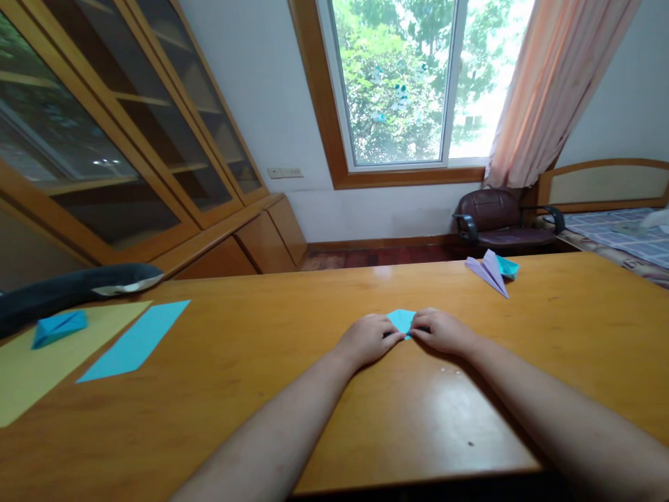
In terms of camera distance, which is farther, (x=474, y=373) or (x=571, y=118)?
(x=571, y=118)

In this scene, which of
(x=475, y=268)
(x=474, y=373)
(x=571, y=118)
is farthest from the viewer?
(x=571, y=118)

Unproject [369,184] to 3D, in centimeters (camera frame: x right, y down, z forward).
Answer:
(26.4, -67.2, 164.2)

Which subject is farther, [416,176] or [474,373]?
[416,176]

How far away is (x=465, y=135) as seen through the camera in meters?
6.320

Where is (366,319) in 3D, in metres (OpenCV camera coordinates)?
(0.059, 0.166, 0.394)

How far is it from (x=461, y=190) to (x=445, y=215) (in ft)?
0.950

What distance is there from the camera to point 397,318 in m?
0.454

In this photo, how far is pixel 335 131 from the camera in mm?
1431

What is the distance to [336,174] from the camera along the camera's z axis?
5.396 ft

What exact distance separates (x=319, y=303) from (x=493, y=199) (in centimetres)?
167.9

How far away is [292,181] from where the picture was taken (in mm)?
1780

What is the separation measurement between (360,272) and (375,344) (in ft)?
1.061

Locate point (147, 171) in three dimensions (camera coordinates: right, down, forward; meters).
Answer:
(-0.645, -0.377, 0.957)

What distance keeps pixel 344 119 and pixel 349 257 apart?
1332 millimetres

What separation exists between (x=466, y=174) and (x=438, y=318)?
67.01 inches

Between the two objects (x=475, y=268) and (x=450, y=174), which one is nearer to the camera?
(x=475, y=268)

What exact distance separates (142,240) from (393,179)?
56.32 inches

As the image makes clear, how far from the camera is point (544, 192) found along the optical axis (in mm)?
1323

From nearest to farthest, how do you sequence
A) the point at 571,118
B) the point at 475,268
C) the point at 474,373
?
the point at 474,373, the point at 475,268, the point at 571,118

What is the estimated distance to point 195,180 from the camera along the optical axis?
5.877 feet

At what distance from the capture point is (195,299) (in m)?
0.666

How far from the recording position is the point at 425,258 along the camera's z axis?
1.793 m
